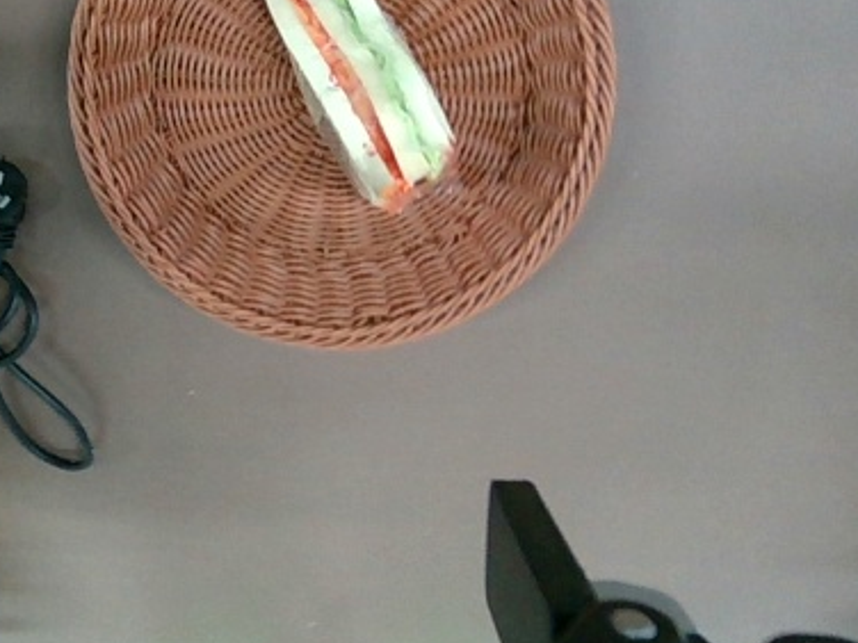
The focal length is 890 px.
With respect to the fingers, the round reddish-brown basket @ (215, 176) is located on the left.
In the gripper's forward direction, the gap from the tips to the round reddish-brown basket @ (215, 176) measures 38 centimetres.
